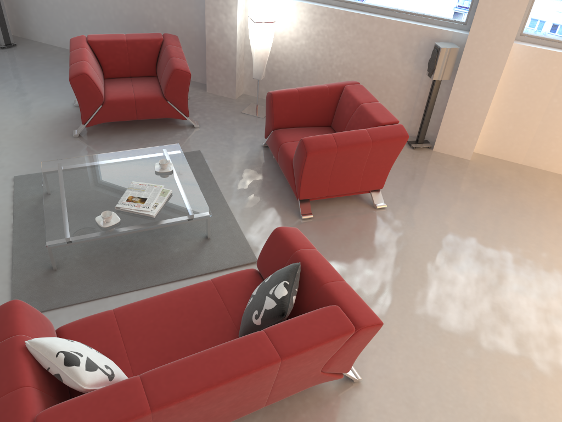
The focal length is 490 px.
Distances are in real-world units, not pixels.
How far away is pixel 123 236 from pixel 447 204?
9.46ft

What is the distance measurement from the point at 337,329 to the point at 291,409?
0.75 meters

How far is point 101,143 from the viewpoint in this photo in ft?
16.1

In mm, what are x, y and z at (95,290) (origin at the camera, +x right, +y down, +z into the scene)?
(-1286, 550, 3378)

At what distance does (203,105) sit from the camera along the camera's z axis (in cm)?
574

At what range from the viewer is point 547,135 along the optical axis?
16.3 ft

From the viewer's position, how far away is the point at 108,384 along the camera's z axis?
2.22 meters

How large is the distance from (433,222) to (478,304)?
935 mm

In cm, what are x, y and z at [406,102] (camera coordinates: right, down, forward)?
(137, -119, 534)

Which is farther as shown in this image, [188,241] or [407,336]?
[188,241]

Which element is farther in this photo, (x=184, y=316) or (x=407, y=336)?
(x=407, y=336)

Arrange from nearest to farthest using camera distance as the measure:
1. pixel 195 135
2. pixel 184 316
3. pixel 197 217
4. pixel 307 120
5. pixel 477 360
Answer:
1. pixel 184 316
2. pixel 477 360
3. pixel 197 217
4. pixel 307 120
5. pixel 195 135

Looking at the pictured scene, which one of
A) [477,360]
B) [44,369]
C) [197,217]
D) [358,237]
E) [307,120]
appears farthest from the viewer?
[307,120]

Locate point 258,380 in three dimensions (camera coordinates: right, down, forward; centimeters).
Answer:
(-10, 78, 224)

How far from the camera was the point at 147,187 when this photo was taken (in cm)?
383

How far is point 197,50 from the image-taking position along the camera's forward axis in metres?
6.00

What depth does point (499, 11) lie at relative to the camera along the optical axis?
435 cm

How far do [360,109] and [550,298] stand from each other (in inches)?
85.3

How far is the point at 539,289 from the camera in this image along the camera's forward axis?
3731mm

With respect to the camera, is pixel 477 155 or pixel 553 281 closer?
pixel 553 281

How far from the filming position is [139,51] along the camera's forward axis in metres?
5.27

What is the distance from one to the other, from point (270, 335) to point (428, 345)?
1.42 m

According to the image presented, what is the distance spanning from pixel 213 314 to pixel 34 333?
36.2 inches
